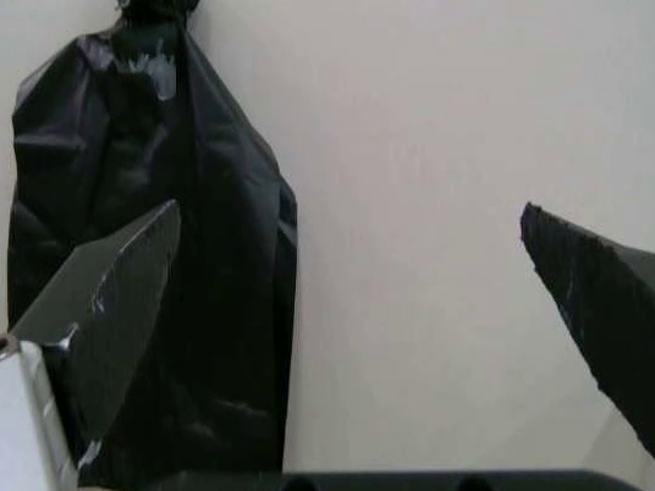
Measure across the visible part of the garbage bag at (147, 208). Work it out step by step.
Actual span ≈ 29.3 cm
Edge pixels: (12, 204), (296, 214)
Apparent span = √((296 − 12)² + (214 − 204)²) = 284 px
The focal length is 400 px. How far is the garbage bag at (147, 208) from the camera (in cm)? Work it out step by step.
Distance = focal length × actual span ÷ apparent span = 400 × 29.3 ÷ 284 = 41.3 cm
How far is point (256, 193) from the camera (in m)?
0.344
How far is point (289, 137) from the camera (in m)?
0.400
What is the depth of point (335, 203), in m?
0.402
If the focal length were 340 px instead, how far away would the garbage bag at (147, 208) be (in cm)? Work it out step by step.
Distance = focal length × actual span ÷ apparent span = 340 × 29.3 ÷ 284 = 35.1 cm
